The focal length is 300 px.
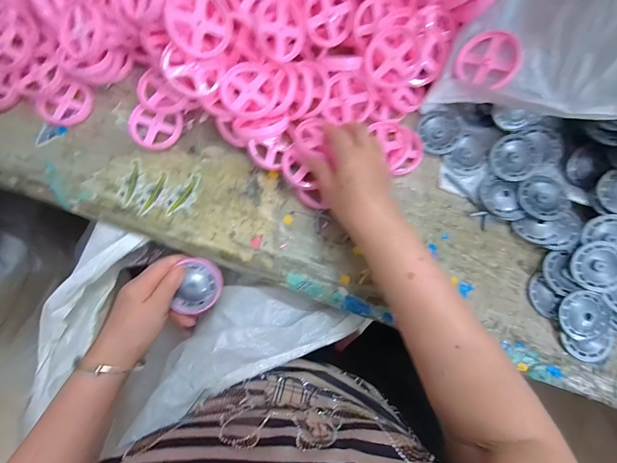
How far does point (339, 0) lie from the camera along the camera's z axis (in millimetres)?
371

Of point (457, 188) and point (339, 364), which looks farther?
point (339, 364)

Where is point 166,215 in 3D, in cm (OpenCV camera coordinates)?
(-17.7, -2.0, 37.6)

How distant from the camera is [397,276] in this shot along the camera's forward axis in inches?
10.55

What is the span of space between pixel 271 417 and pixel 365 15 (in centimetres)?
44.4

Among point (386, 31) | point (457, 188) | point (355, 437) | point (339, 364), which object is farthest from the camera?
point (339, 364)

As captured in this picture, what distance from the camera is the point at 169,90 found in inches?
15.11

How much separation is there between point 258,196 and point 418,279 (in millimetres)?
217

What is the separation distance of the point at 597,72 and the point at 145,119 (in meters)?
0.517

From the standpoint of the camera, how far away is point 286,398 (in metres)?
0.295

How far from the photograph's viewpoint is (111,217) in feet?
1.229

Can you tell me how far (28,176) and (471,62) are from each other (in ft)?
1.842

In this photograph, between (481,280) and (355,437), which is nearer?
(355,437)

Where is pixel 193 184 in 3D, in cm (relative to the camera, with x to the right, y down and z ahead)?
(-14.7, -6.0, 38.6)

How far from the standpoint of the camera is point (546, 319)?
0.356 metres

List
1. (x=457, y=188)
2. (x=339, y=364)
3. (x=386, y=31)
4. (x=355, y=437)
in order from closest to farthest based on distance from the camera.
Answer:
(x=355, y=437) → (x=386, y=31) → (x=457, y=188) → (x=339, y=364)

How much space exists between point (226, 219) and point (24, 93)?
32.0cm

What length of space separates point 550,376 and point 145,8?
1.997ft

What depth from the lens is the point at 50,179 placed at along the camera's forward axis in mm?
383

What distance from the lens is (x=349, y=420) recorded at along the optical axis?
0.243 meters

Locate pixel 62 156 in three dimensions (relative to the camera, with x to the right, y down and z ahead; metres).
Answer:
(-0.317, -0.098, 0.390)

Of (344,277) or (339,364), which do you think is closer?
(344,277)

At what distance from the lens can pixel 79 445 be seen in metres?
0.264
